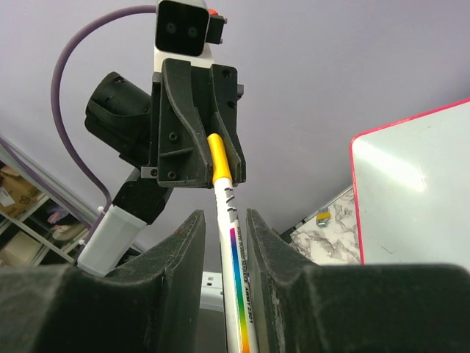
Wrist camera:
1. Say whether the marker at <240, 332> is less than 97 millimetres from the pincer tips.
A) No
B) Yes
B)
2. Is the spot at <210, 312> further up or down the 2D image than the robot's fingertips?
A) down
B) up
A)
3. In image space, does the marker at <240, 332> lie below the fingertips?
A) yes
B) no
A)
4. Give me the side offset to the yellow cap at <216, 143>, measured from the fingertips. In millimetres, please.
left 6 millimetres
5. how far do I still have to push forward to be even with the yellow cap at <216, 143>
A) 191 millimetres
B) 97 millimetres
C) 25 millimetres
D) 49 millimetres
D)
